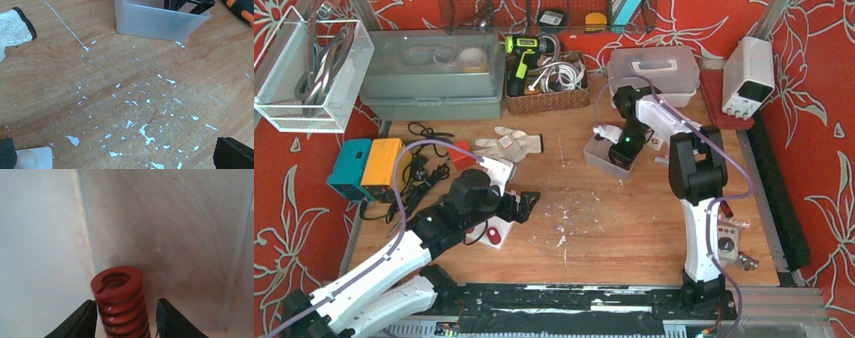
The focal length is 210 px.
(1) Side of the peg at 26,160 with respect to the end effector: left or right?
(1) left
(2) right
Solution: (1)
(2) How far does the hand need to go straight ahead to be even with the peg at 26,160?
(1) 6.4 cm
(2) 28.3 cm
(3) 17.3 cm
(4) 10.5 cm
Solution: (1)
